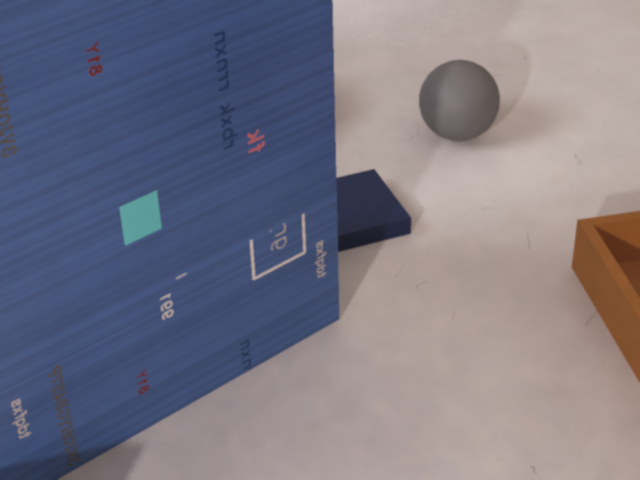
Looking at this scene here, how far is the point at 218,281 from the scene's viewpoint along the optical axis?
494mm

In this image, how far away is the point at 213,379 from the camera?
519 millimetres

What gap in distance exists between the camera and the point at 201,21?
1.405 feet

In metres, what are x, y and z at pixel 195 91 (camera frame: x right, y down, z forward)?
(-0.044, -0.052, 0.441)

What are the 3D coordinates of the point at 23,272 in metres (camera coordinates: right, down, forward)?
(-0.101, 0.011, 0.427)

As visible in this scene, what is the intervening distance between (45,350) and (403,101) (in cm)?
31.8

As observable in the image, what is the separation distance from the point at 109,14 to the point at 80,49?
1.5 centimetres

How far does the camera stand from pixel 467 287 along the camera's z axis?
1.883 feet

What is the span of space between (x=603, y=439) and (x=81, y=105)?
24.1 centimetres

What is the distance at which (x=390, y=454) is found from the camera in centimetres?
49.2

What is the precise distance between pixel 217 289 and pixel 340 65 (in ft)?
0.922

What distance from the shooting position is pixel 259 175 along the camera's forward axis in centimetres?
48.1

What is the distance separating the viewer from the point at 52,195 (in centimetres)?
42.1

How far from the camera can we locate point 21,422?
45.9cm

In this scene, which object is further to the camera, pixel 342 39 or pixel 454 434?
pixel 342 39

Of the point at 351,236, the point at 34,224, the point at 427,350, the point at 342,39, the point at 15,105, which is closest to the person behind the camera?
the point at 15,105

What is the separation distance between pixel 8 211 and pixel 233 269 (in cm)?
11.0

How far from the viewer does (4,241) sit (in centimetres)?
41.6

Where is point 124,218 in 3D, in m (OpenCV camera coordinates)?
(-0.069, -0.008, 0.446)

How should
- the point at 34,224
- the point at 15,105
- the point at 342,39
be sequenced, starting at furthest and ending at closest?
the point at 342,39
the point at 34,224
the point at 15,105

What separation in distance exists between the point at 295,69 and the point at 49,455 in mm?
173

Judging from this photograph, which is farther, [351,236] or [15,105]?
[351,236]
